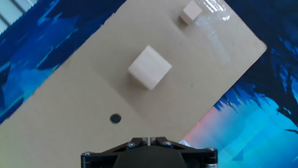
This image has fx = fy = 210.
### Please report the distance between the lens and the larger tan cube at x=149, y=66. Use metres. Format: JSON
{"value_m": 0.393}

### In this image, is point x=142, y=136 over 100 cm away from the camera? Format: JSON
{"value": false}

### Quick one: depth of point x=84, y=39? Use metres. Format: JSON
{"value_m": 0.442}

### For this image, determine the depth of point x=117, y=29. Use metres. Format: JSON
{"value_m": 0.446}

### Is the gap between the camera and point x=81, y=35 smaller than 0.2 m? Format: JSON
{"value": false}

